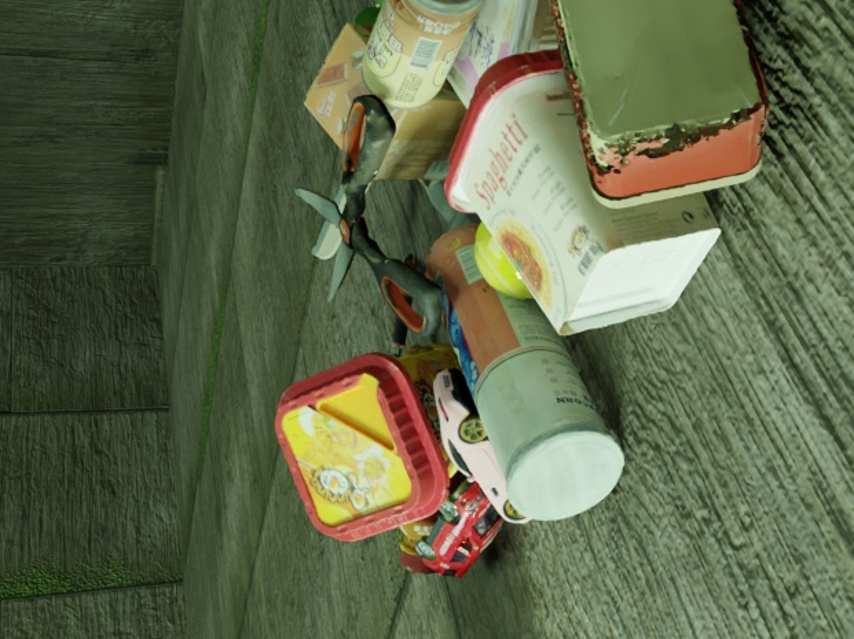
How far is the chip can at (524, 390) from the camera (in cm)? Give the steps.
Opposite edges: (470, 224), (580, 515)
Actual span across the view ≈ 20.0 cm
Span in the image = √((580 - 470)² + (515 - 224)²) = 311 px
Focal length ≈ 1260 px
Depth = focal length · actual span / span in the image = 1260 · 20.0 / 311 = 81.0 cm
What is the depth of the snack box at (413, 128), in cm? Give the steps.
Opposite edges: (321, 66), (447, 158)
Actual span across the view ≈ 11.8 cm
Span in the image = √((447 - 321)² + (158 - 66)²) = 156 px
Depth = focal length · actual span / span in the image = 1260 · 11.8 / 156 = 95.3 cm
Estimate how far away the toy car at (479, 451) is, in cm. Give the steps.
Opposite edges: (441, 370), (514, 523)
Actual span across the view ≈ 11.3 cm
Span in the image = √((514 - 441)² + (523 - 370)²) = 170 px
Depth = focal length · actual span / span in the image = 1260 · 11.3 / 170 = 83.8 cm
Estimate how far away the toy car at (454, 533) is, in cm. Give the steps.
Opposite edges: (478, 486), (418, 571)
Actual span across the view ≈ 7.5 cm
Span in the image = √((478 - 418)² + (571 - 486)²) = 104 px
Depth = focal length · actual span / span in the image = 1260 · 7.5 / 104 = 90.9 cm
